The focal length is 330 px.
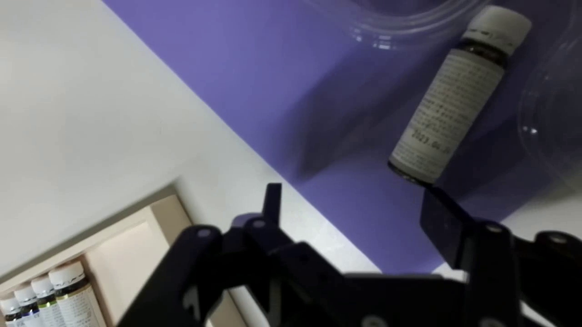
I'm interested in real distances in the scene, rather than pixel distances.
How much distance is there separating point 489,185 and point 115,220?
0.25 metres

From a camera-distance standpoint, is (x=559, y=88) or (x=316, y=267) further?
(x=559, y=88)

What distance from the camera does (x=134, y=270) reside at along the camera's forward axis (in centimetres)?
25.3

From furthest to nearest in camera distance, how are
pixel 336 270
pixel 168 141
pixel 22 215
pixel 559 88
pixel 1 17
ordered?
pixel 22 215
pixel 1 17
pixel 168 141
pixel 559 88
pixel 336 270

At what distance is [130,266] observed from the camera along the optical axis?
25.4 cm

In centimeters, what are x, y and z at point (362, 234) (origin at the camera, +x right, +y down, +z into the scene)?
(4.0, 4.0, 19.2)

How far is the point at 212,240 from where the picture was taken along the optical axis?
10.9cm

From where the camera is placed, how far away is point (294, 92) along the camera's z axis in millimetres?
188

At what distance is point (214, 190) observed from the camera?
0.718 feet

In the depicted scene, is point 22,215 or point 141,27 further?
point 22,215

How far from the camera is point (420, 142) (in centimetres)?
15.4

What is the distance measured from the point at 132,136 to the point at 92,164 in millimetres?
45

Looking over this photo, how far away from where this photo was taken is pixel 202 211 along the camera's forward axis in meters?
0.23

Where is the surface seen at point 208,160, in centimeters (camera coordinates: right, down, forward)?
(-5.4, -0.3, 21.5)

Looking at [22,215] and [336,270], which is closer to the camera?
[336,270]

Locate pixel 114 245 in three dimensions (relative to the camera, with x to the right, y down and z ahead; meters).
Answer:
(-0.136, 0.061, 0.254)

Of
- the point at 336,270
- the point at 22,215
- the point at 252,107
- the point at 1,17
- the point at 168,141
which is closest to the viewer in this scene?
the point at 336,270

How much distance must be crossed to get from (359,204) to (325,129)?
0.153 ft

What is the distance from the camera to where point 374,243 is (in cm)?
19.1

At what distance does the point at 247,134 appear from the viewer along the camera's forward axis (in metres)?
0.20

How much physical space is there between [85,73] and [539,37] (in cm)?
26.6

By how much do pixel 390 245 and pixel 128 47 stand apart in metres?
0.20

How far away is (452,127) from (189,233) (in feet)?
0.39
